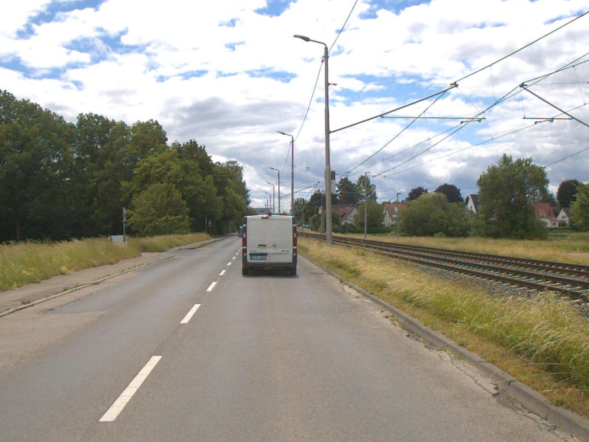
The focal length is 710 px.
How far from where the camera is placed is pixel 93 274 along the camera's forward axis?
84.6 feet

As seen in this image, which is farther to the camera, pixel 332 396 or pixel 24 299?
pixel 24 299

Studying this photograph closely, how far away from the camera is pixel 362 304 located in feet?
49.0

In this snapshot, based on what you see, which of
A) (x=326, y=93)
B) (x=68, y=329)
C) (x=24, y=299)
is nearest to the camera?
(x=68, y=329)

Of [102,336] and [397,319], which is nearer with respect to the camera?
[102,336]

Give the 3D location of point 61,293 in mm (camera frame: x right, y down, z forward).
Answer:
(-5993, 1764, 18053)

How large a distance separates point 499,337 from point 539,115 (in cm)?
2257

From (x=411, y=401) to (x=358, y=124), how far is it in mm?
23989

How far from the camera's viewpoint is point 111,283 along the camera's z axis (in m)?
21.4

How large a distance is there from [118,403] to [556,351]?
4.28 m

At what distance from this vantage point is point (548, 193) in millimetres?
72185

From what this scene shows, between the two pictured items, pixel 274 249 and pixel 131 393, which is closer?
pixel 131 393

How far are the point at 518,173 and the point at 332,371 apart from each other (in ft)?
231

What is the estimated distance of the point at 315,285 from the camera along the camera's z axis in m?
20.3

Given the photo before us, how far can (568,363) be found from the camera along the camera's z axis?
278 inches

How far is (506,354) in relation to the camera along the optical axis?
834 centimetres

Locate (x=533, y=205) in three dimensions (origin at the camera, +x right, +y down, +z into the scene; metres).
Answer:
(25.42, -1.59, 75.81)

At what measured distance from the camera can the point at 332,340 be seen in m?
10.1

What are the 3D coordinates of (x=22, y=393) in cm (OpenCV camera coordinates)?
(-265, 161, 684)

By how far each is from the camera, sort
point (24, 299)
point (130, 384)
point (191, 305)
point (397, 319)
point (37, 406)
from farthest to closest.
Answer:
point (24, 299) > point (191, 305) > point (397, 319) > point (130, 384) > point (37, 406)

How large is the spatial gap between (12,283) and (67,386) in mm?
12847

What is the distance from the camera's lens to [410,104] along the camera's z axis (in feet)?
97.7

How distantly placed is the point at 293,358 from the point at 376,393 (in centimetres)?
191
